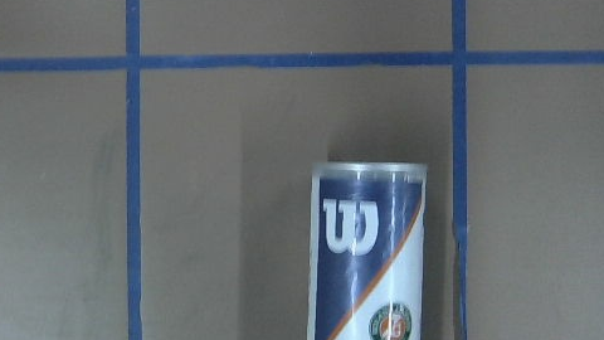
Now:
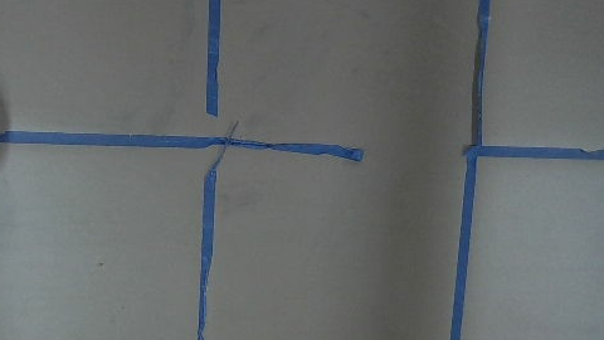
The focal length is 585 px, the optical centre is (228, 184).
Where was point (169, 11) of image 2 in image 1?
[81, 244]
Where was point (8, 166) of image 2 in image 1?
out of view
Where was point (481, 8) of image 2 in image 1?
[456, 217]
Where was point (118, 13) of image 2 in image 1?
[24, 249]
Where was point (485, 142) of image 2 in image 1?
out of view
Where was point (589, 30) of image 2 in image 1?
[599, 235]
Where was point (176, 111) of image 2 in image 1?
out of view
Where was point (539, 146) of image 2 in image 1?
out of view
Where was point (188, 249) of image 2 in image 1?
out of view
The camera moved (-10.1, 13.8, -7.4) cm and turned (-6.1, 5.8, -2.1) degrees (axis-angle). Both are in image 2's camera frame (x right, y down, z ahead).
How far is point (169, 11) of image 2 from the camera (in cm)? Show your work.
In image 1: (81, 244)
Lens distortion: small
Without the rotation = (81, 244) rotated by (6.1, -5.8, 2.1) degrees = (16, 176)
Shift in y = 176 - 11 = 165 px
Pixels from centre = 176 - 184 = -8 px
Depth = (focal length × move down - pixels from centre × move ahead) / shift = (585 × 13.8 - (-8) × (-7.4)) / 165 = (8073 - 59.2) / 165 = 8013.8 / 165 = 48.6 cm
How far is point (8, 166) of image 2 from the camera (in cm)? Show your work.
In image 1: out of view, so can't triangulate
Depth by eye ≈ 49.1 cm
